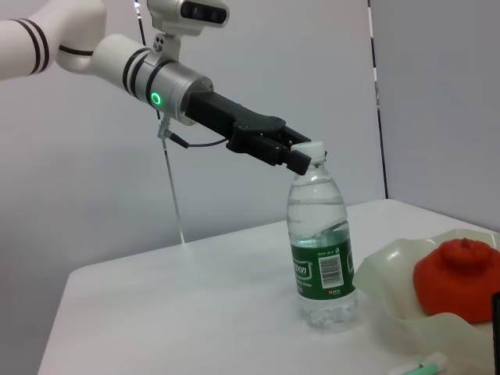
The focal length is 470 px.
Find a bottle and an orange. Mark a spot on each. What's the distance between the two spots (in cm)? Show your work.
Bottle: at (322, 243), depth ~ 44.6 cm
Orange: at (457, 276), depth ~ 44.3 cm
Offset in the image plane ~ 12.8 cm
Depth offset = 44.6 - 44.3 = 0.3 cm
Straight-line distance = sqrt(offset in the image plane**2 + depth offset**2) = sqrt(12.8**2 + 0.3**2) = 12.8 cm
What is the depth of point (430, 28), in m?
0.718
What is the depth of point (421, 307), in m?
0.474
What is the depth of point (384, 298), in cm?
45.2
